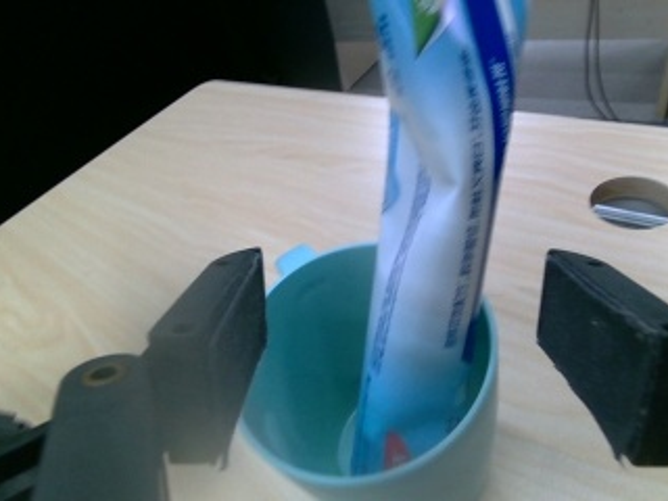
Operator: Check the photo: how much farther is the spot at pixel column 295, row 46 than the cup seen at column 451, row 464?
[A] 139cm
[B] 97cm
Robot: A
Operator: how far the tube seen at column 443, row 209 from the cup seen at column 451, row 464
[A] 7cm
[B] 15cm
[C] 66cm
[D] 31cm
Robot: A
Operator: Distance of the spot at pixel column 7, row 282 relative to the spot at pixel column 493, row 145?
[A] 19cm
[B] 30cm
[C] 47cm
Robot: C
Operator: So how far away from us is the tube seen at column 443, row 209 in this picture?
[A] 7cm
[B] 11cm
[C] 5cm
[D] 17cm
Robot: B
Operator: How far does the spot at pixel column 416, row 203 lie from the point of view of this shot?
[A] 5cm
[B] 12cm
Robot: B
